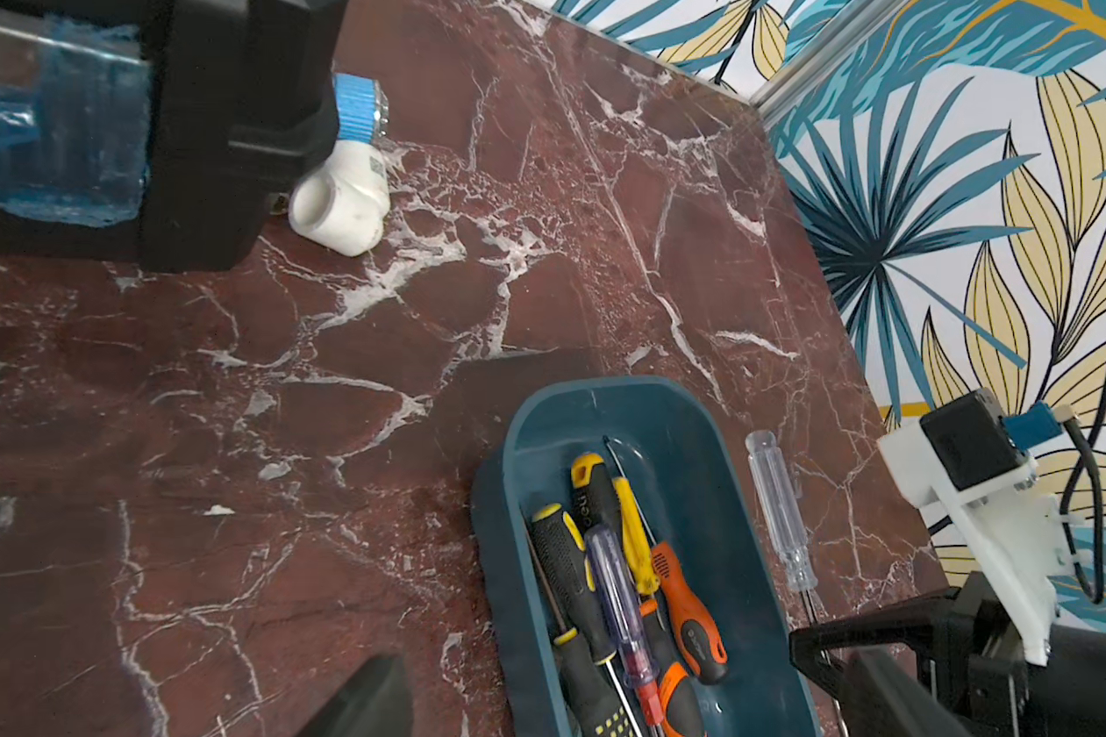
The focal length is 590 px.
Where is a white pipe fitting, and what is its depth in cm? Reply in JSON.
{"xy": [338, 203], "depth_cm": 30.1}
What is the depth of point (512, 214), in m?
0.439
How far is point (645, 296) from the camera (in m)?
0.497
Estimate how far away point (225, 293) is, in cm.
29.2
